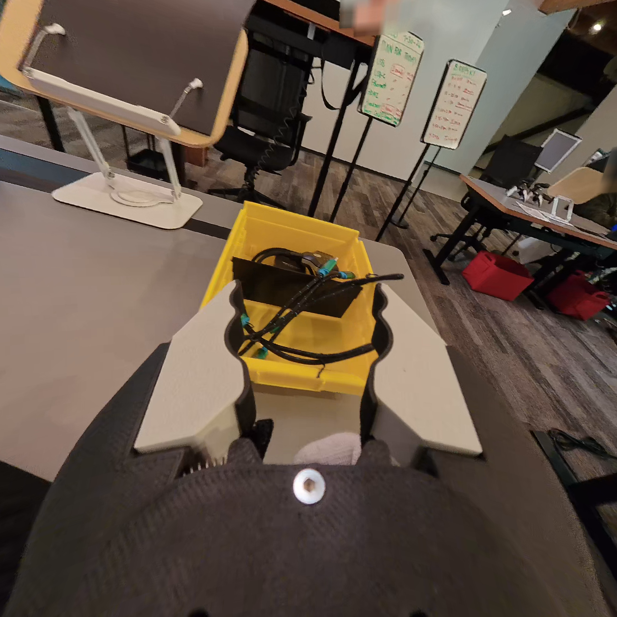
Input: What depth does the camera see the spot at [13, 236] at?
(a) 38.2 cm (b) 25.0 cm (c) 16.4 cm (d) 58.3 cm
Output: a
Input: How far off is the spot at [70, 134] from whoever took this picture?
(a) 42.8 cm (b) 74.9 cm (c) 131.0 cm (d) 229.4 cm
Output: d
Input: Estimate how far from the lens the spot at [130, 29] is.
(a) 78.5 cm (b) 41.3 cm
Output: b
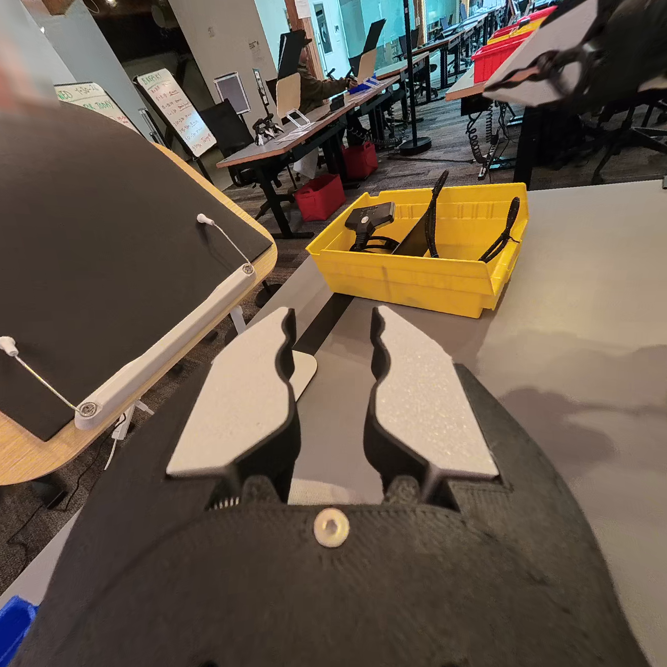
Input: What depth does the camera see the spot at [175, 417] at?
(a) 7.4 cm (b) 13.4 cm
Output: a
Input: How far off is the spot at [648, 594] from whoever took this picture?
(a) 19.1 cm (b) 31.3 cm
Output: a
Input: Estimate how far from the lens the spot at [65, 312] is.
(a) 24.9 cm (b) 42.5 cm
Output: a
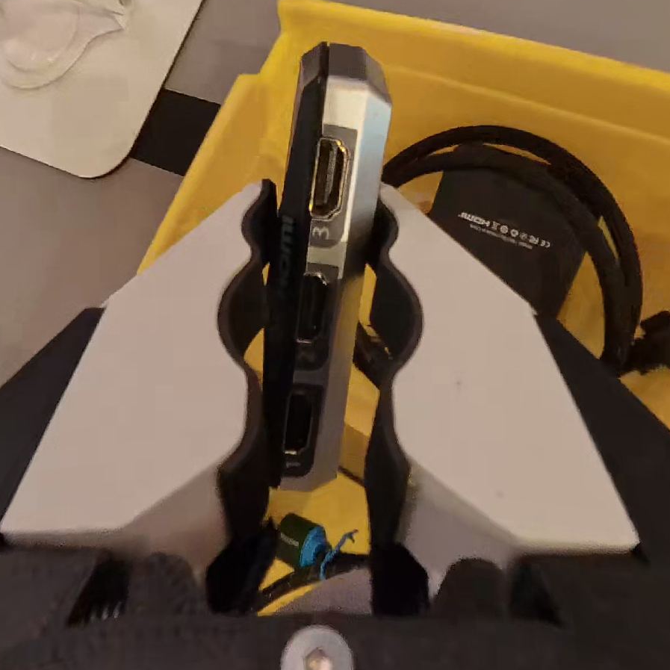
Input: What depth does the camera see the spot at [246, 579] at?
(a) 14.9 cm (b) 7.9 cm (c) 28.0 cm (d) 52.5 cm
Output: c
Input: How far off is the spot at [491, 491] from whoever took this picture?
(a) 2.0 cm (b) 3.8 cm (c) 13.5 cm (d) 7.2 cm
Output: d
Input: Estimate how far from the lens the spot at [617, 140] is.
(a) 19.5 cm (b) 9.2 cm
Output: a
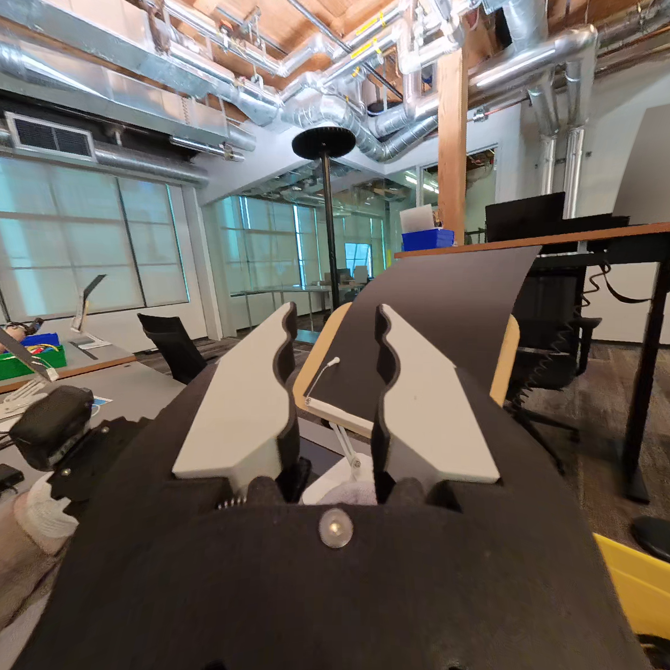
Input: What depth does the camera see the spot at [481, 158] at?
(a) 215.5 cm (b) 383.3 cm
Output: b
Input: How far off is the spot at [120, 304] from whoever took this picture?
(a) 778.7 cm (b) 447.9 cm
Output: b
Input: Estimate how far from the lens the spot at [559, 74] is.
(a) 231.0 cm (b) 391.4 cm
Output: a
